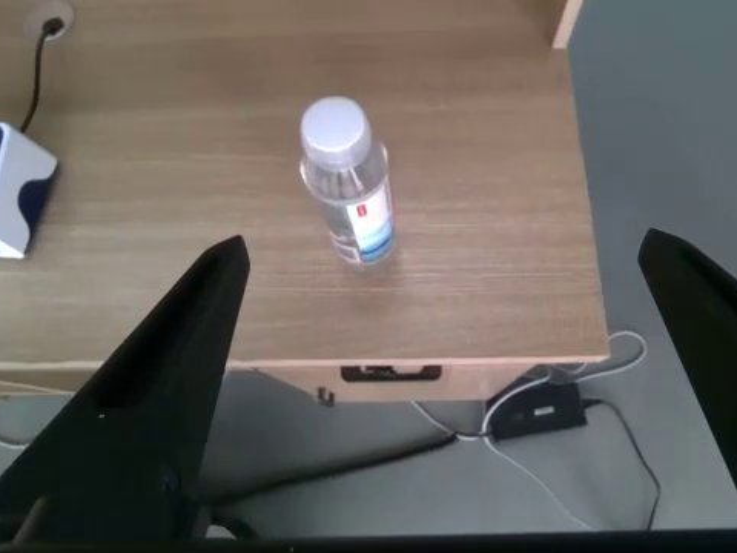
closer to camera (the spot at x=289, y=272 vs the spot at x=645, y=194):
The spot at x=289, y=272.
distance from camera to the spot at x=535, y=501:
41.6 inches.
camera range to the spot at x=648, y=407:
42.8 inches.
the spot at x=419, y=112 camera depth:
20.5 inches.
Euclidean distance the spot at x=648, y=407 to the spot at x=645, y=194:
20.7 inches.
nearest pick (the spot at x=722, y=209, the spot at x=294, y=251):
The spot at x=294, y=251.
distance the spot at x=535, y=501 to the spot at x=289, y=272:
34.4 inches.
